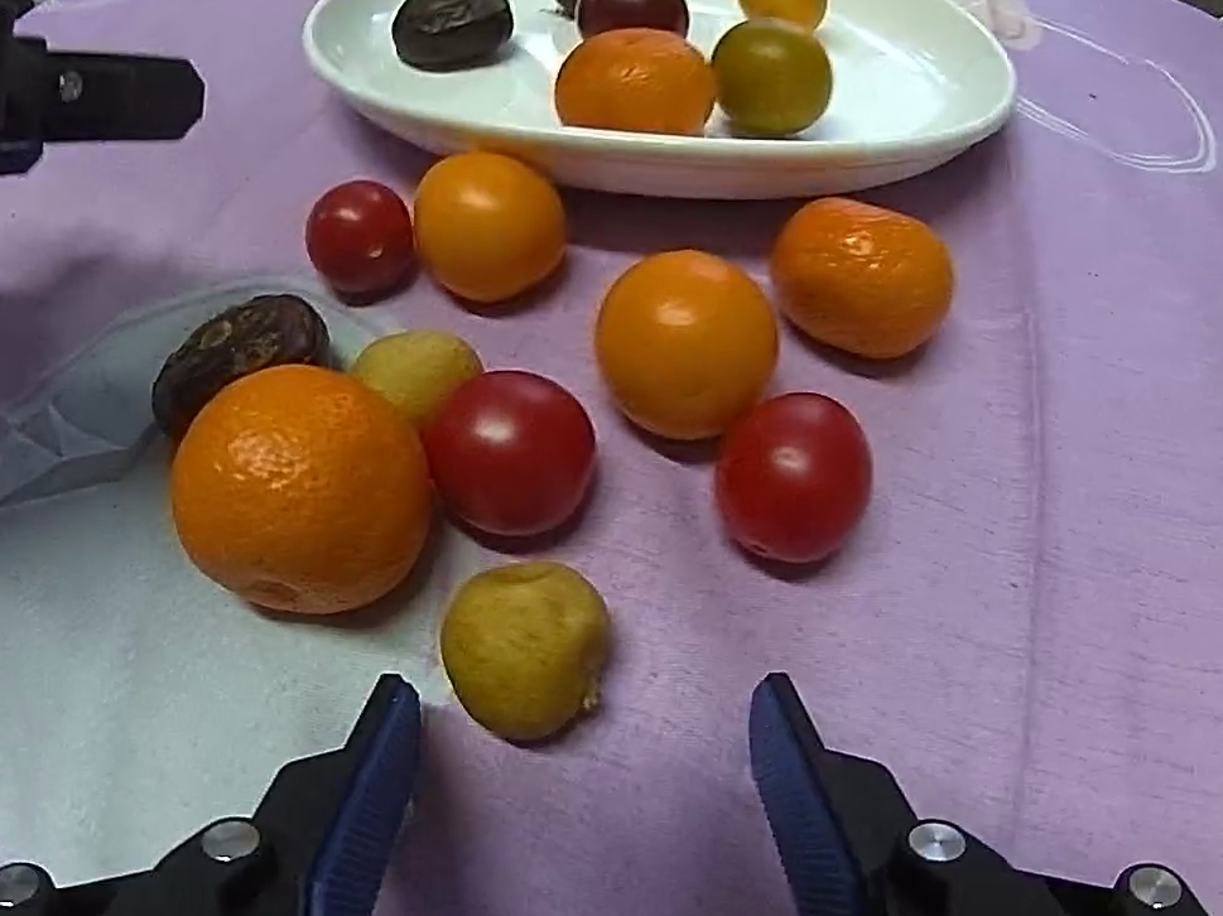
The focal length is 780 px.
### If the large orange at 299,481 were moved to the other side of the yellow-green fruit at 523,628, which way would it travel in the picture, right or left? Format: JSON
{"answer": "right"}

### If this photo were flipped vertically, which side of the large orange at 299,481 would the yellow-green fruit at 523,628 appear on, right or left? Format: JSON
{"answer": "right"}

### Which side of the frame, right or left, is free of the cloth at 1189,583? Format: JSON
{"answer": "left"}

